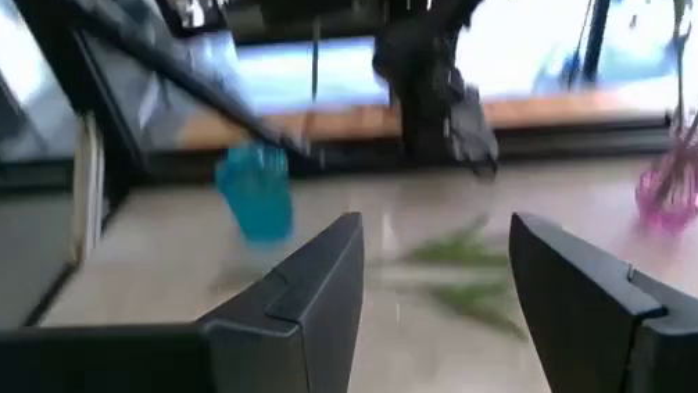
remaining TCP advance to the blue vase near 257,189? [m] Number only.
0.29

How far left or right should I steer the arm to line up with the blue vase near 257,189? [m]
0.15 to the left

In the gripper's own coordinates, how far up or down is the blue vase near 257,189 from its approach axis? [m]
0.13 down

